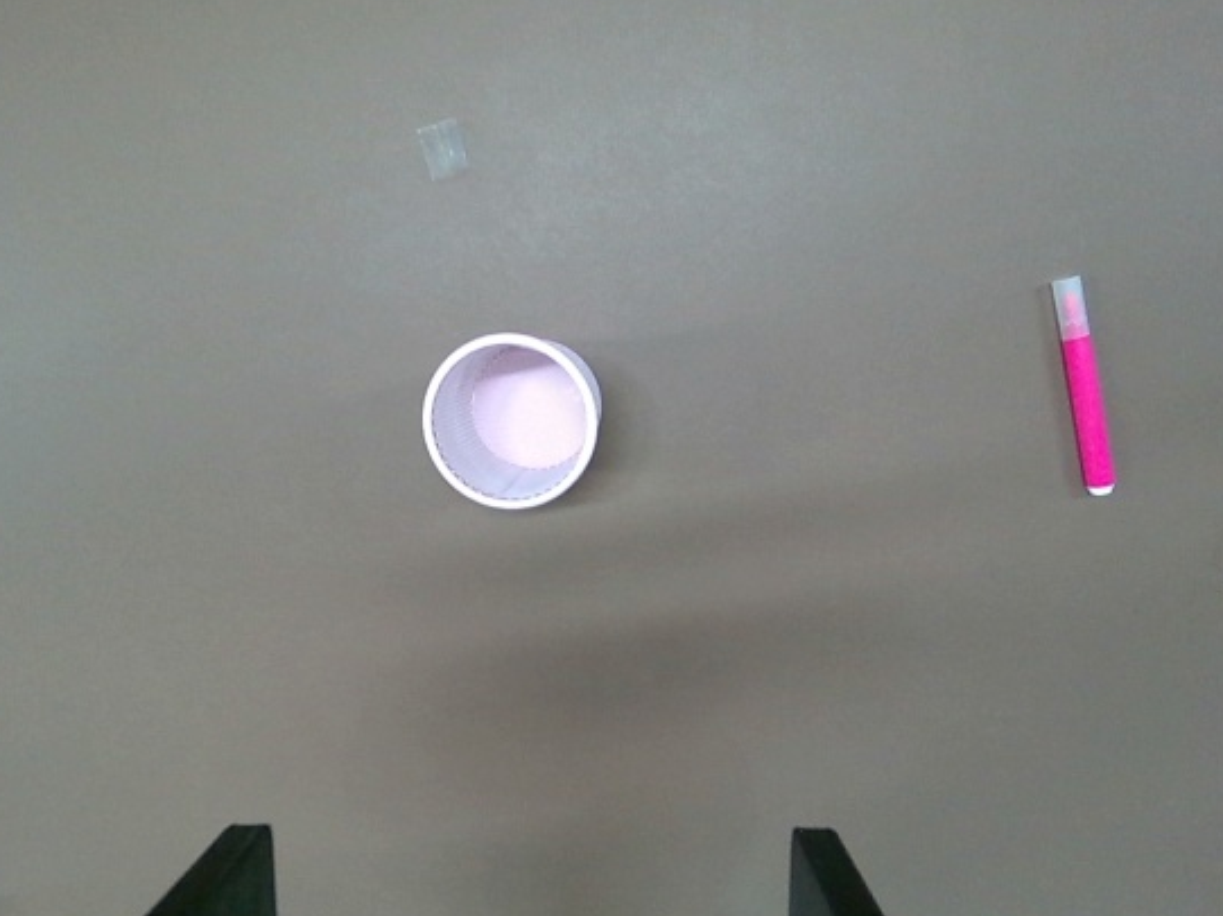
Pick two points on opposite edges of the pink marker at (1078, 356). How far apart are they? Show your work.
Actual size: about 13.1 cm
Edges: (1065, 278), (1103, 494)
Apparent size = sqrt((1103 - 1065)^2 + (494 - 278)^2) = 219 px
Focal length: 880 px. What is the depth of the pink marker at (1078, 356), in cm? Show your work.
Depth = focal length * actual size / apparent size = 880 * 13.1 / 219 = 52.6 cm
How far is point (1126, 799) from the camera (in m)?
0.576
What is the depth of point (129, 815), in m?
0.633
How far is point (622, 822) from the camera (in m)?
0.606
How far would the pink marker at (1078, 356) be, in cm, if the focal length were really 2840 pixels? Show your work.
Depth = focal length * actual size / apparent size = 2840 * 13.1 / 219 = 169.9 cm
